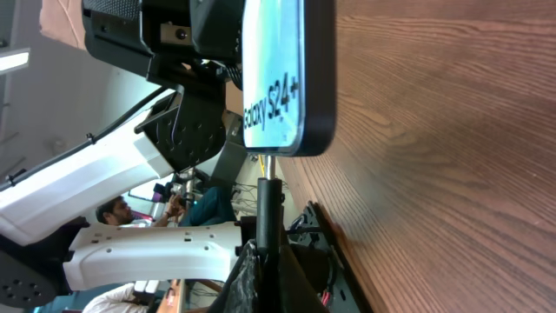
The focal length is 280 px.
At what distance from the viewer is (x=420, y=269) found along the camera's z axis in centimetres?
31.5

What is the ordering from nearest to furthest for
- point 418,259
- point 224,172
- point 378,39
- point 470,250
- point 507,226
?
1. point 507,226
2. point 470,250
3. point 418,259
4. point 378,39
5. point 224,172

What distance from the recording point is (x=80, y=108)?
139.95 inches

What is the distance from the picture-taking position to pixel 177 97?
0.809ft

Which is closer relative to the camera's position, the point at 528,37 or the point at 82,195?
the point at 82,195

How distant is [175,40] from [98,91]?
159.92 inches

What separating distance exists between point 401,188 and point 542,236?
15.8 cm

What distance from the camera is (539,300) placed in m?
0.219

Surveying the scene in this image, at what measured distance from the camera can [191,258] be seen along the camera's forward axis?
1.103ft

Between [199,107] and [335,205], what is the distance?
345 millimetres

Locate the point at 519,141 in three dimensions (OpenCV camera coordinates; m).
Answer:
(0.232, -0.013, 0.265)

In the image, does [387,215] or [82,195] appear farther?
[387,215]

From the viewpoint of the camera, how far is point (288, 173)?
73.6cm

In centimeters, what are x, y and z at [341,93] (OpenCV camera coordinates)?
(14.4, -13.4, 61.3)

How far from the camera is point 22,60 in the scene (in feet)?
10.254

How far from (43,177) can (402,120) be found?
440 millimetres

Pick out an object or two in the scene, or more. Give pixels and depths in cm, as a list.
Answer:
- charger [267, 209]: 8.6 cm

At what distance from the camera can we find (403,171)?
38.3cm
